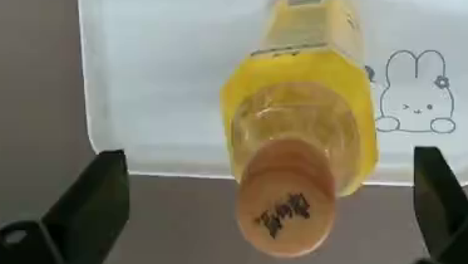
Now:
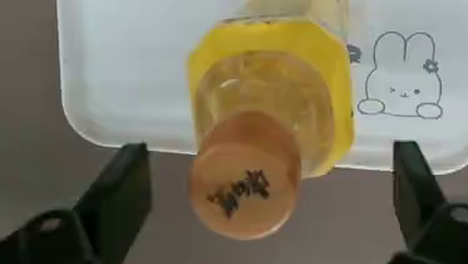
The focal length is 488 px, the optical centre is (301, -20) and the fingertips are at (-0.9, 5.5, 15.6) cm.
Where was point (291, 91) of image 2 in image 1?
[321, 117]
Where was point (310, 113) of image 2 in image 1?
[339, 137]
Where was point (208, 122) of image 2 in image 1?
[247, 150]
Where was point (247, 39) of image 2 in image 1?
[276, 71]
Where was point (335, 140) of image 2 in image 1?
[361, 160]
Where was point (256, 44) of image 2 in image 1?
[285, 75]
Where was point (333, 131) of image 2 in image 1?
[359, 152]
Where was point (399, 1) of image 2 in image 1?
[408, 22]
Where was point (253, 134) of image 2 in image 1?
[291, 160]
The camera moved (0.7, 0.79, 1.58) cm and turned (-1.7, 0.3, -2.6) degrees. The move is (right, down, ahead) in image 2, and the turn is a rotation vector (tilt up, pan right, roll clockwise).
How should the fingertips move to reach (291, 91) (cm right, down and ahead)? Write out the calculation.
In image 1: (321, 117)
Lens distortion: small
With the camera's turn undone = (321, 117) rotated by (1.7, -0.3, 2.6) degrees = (312, 102)
Parallax in x = 312 - 291 = 21 px
Pixels from centre = 312 - 301 = 11 px
Depth = (focal length × move right - pixels from centre × move ahead) / parallax = (488 × 0.7 - 11 × 1.58) / 21 = (341.6 - 17.38) / 21 = 324.22 / 21 = 15.4 cm
Right of the camera = (x - centre x) × depth / focal length = (291 - 301) × 15.4 / 488 = -0.3 cm
Down from the camera = (y - centre y) × depth / focal length = (91 - (-20)) × 15.4 / 488 = 3.5 cm
From the fingertips = (right, down, depth) - fingertips = (-0.3, 3.5, 15.4) - (-0.9, 5.5, 15.6) = (0.6, -2.0, -0.2) cm
Between the fingers? no
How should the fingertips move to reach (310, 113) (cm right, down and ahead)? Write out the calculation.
In image 1: (339, 137)
Lens distortion: small
With the camera's turn undone = (339, 137) rotated by (1.7, -0.3, 2.6) degrees = (329, 123)
Parallax in x = 329 - 310 = 19 px
Pixels from centre = 329 - 301 = 28 px
Depth = (focal length × move right - pixels from centre × move ahead) / parallax = (488 × 0.7 - 28 × 1.58) / 19 = (341.6 - 44.24) / 19 = 297.36 / 19 = 15.7 cm
Right of the camera = (x - centre x) × depth / focal length = (310 - 301) × 15.7 / 488 = 0.3 cm
Down from the camera = (y - centre y) × depth / focal length = (113 - (-20)) × 15.7 / 488 = 4.3 cm
From the fingertips = (right, down, depth) - fingertips = (0.3, 4.3, 15.7) - (-0.9, 5.5, 15.6) = (1.2, -1.2, 0.1) cm
Between the fingers? maybe
